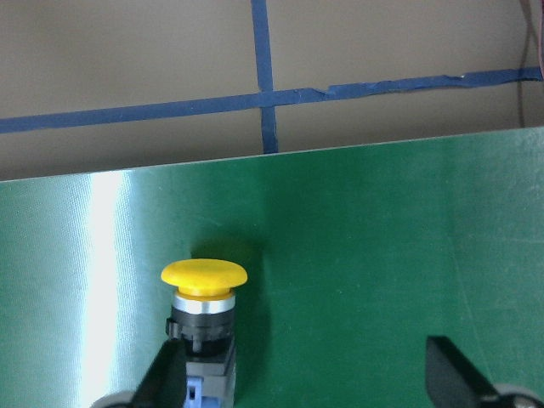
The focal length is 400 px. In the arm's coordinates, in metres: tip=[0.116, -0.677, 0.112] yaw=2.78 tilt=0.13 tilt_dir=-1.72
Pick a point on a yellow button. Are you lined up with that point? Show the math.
Yellow button: pixel (199, 278)
Where the gripper would land: (299, 318)
Error right in the picture ≈ -0.047 m
Error up in the picture ≈ 0.024 m
Picture right, in the arm's axes = (cos(yaw), sin(yaw)) = (cos(2.78), sin(2.78)) = (-0.935, 0.354)
Picture up, in the arm's axes = (-sin(yaw), cos(yaw)) = (-0.354, -0.935)
Move = error right × picture right + error up × picture up = -0.047 × (-0.935, 0.354) + 0.024 × (-0.354, -0.935) = (0.035, -0.039) m
Target = tip + move = (0.116, -0.677) + (0.035, -0.039) = (0.151, -0.716) m
Length of the move = √(0.035² + (-0.039)²) = 0.052 m
Lined up (within 0.02 m)? 0.052 ≥ 0.02, so no
